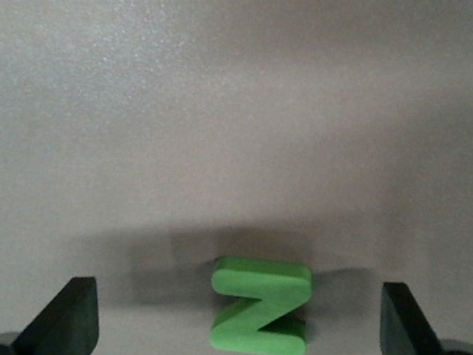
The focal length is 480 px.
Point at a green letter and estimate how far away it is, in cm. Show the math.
Position in the image: (263, 308)
Endpoints: (254, 353), (264, 260)
Size in the image = √((264 − 254)² + (353 − 260)²) = 94 px
Real size ≈ 3.0 cm
Distance = focal length × real size ÷ size in the image = 480 × 3.0 ÷ 94 = 15.3 cm
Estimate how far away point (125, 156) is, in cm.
15.0
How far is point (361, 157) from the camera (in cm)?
14.5
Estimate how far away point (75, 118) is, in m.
0.15
